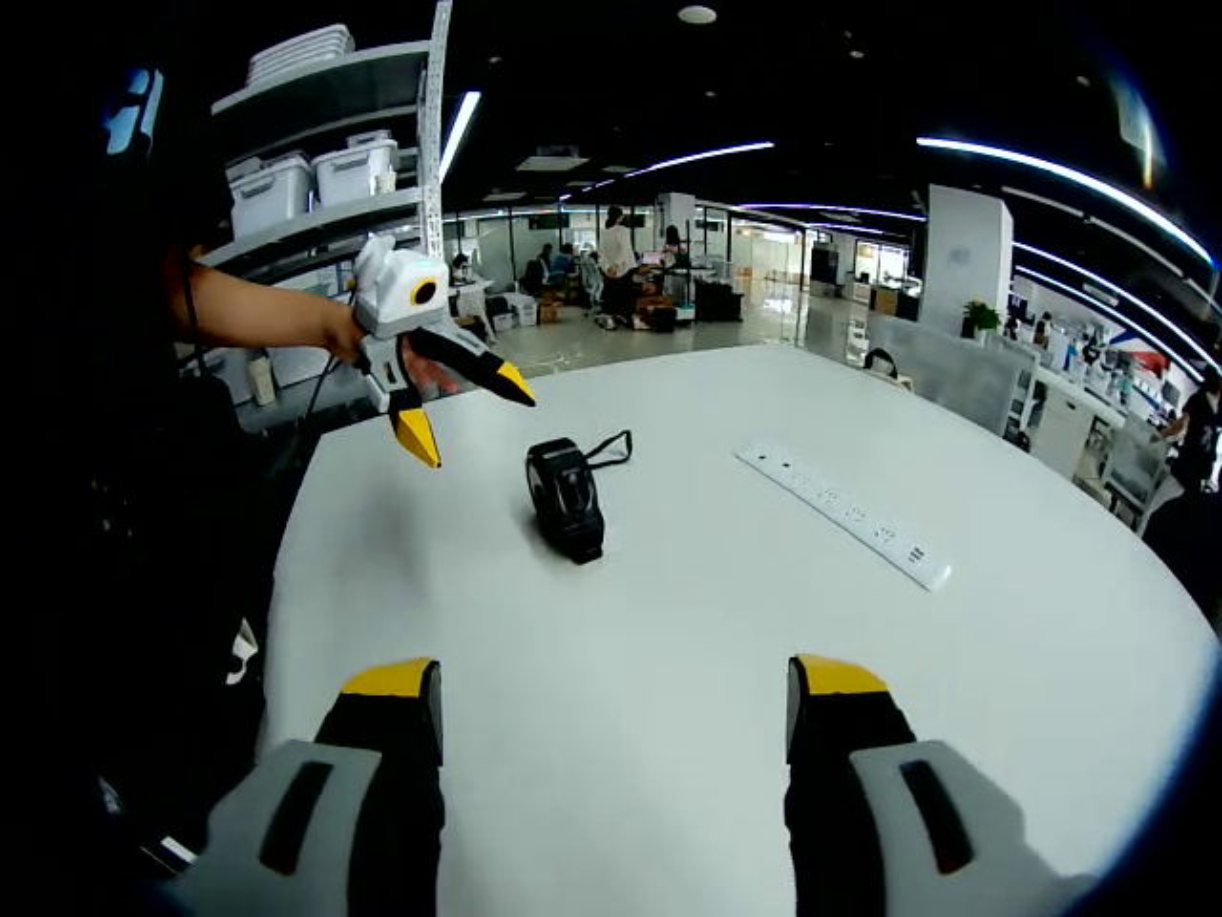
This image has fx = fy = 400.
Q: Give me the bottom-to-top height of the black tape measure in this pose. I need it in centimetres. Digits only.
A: 8.3
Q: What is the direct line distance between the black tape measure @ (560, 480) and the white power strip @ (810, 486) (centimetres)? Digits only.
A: 29.0
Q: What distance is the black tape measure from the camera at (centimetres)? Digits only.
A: 32.3
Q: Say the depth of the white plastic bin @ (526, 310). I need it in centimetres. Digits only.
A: 474.0
